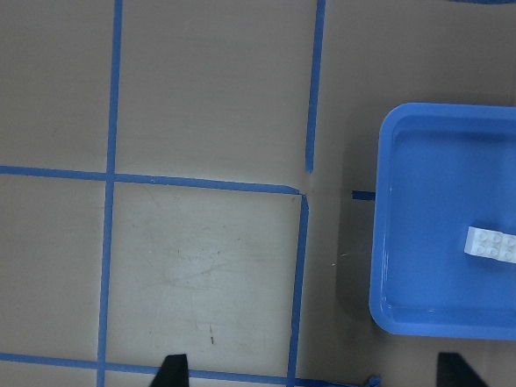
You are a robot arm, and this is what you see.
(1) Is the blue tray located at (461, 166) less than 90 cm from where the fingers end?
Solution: Yep.
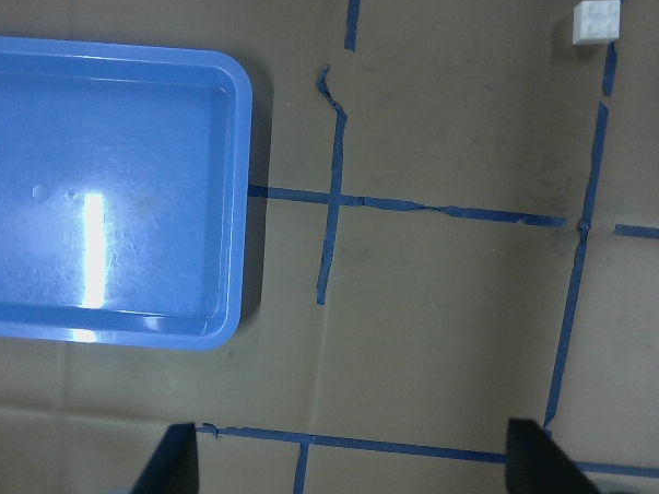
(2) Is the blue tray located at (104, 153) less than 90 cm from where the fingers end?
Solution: Yep.
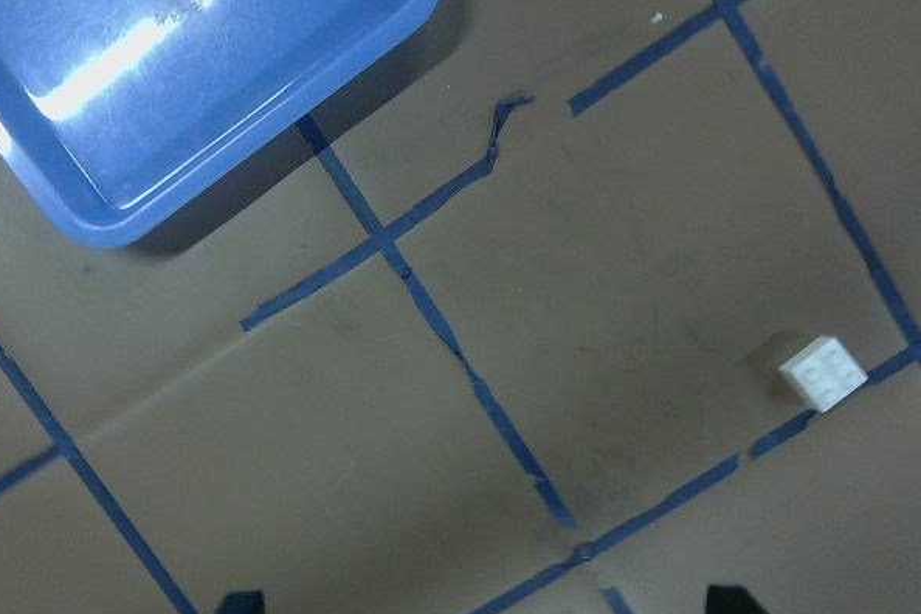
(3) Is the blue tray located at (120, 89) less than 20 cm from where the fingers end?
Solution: Nope.
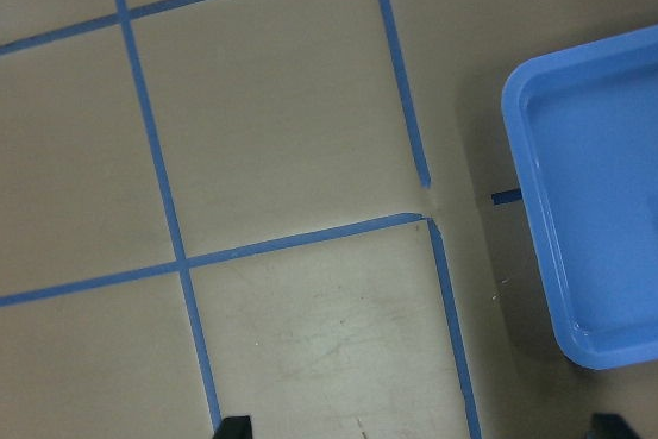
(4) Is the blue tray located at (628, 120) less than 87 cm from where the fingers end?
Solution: Yep.
